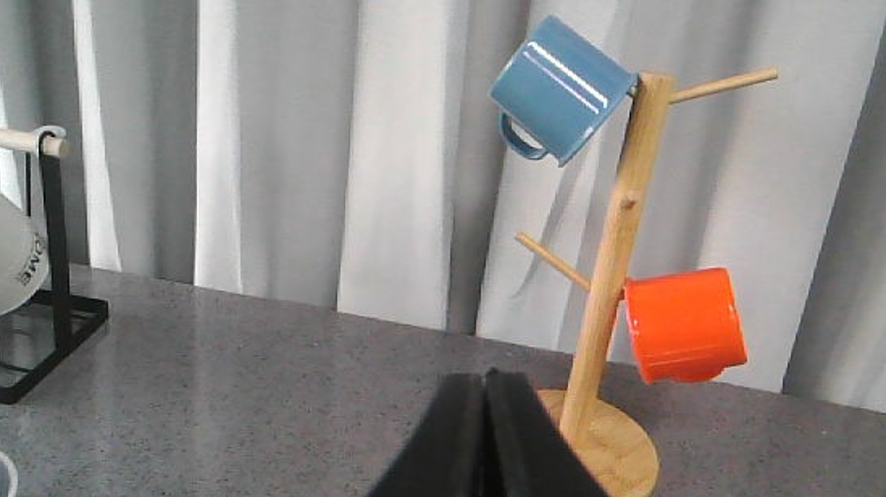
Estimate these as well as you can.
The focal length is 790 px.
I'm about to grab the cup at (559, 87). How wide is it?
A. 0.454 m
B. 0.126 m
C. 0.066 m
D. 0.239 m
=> C
